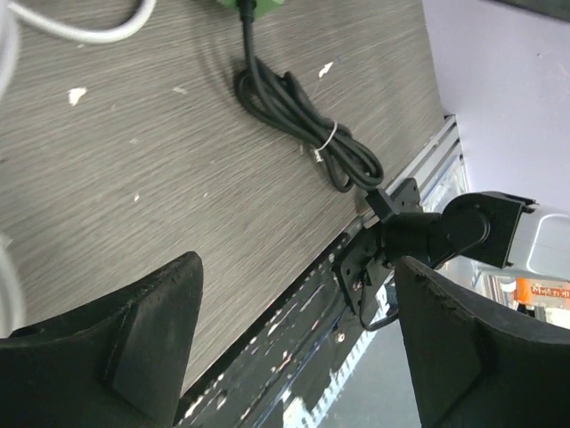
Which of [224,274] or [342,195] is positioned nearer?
[224,274]

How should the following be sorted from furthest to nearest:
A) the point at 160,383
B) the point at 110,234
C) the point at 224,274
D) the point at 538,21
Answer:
the point at 538,21 → the point at 224,274 → the point at 110,234 → the point at 160,383

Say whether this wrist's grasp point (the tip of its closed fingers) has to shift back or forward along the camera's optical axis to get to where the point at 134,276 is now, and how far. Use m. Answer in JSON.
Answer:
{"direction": "forward", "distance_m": 0.083}

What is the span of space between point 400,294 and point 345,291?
25.3 centimetres

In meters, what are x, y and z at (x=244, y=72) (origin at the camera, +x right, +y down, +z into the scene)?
(-0.029, -0.103, 0.283)

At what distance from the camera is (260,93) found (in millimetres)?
265

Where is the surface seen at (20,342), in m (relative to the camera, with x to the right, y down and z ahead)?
(-0.041, 0.020, 0.062)

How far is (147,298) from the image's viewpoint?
0.099 m

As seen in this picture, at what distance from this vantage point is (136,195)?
0.233 metres

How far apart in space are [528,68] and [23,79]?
0.595 meters

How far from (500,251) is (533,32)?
355 millimetres

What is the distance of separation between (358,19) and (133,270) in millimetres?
349

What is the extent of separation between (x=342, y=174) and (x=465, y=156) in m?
0.375

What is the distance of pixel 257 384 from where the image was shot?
0.994 ft

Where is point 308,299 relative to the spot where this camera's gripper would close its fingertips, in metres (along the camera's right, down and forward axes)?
(0.017, 0.059, 0.201)

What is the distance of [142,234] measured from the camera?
23.6 centimetres

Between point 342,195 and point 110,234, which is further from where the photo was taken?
point 342,195

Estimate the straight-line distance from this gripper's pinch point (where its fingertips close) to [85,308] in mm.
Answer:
77

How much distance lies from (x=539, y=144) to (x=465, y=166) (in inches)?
4.67

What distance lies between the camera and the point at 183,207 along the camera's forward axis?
0.840 ft

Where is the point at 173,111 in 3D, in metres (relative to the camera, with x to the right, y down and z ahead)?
(-0.072, -0.066, 0.251)

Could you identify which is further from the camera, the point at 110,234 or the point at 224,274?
the point at 224,274

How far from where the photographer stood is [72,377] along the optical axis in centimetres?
6.7

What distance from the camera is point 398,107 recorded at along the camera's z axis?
482 mm

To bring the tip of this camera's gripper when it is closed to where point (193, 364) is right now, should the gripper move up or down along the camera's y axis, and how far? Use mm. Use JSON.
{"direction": "down", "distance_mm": 82}

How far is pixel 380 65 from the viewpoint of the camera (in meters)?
0.449

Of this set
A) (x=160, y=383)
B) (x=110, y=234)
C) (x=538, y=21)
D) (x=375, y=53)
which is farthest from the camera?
(x=538, y=21)
